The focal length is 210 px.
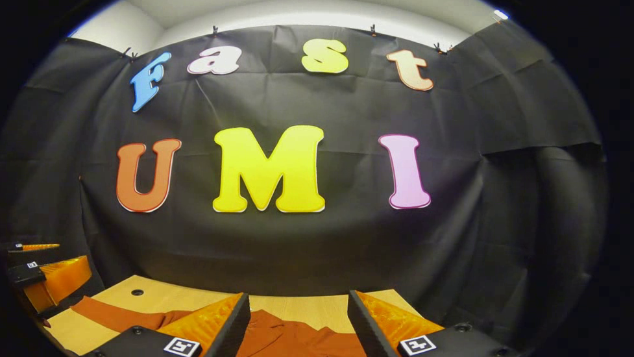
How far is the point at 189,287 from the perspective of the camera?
582 millimetres

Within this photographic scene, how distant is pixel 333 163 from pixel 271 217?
0.283 metres

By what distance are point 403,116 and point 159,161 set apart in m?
0.964

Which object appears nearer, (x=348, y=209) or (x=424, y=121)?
(x=348, y=209)

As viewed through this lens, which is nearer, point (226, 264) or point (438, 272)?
point (226, 264)

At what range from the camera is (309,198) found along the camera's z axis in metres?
0.661

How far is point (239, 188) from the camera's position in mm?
641

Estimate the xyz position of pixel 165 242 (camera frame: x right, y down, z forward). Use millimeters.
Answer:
(-539, 242, 563)

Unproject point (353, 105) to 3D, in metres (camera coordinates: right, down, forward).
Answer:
(0.145, -0.326, 0.764)

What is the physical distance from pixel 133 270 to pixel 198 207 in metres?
0.503

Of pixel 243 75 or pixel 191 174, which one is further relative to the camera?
pixel 243 75

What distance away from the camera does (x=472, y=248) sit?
70.3cm

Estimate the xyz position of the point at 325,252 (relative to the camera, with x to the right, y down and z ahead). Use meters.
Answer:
(0.031, 0.274, 0.649)

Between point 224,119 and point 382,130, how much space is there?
0.583 m

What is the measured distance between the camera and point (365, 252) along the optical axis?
26.45 inches

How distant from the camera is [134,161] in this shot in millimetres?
562

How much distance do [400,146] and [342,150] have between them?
0.230 metres

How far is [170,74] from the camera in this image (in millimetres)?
616

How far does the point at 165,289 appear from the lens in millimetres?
524

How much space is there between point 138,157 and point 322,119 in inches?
28.17

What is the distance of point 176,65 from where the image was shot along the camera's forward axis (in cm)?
62.6
